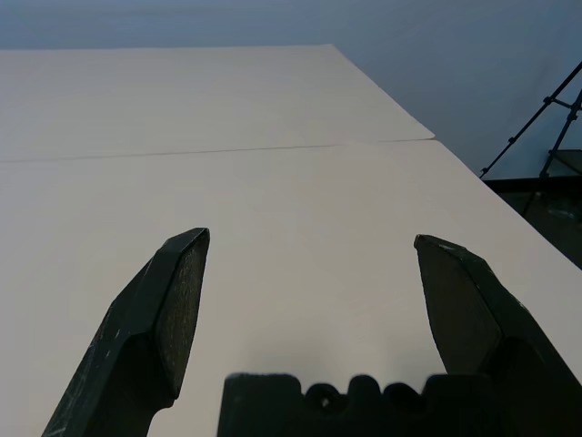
What distance is pixel (x=186, y=421) from the camera at? In centimeters, please.
Roughly 16.7 centimeters from the viewpoint.
What distance is pixel (x=333, y=398) from the camera at? In centimeters, please.
Roughly 6.4 centimeters from the viewpoint.
What distance is pixel (x=18, y=303) from the camera at? In centimeters, please.
Roughly 22.5 centimeters from the viewpoint.
